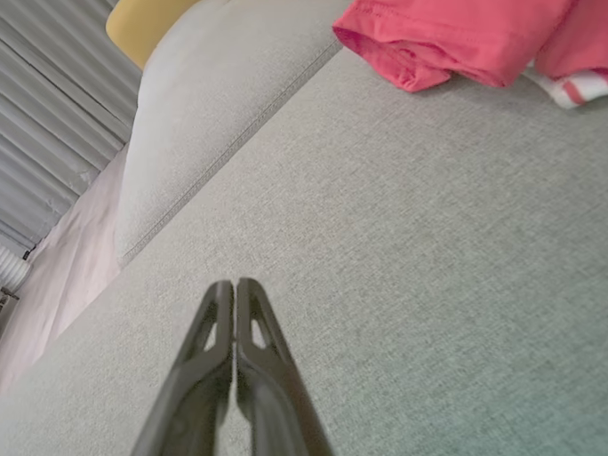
1. Along the viewing direction, how far away is the point at 269,268? Use centimeters. Return JSON.
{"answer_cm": 24.7}
2. checking depth order, the point at 131,4 or the point at 413,298 nearer the camera? Return JSON.
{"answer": "point at 413,298"}
3. I need to know: is the point at 532,199 nearer the camera than the point at 168,304 is? Return JSON.
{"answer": true}
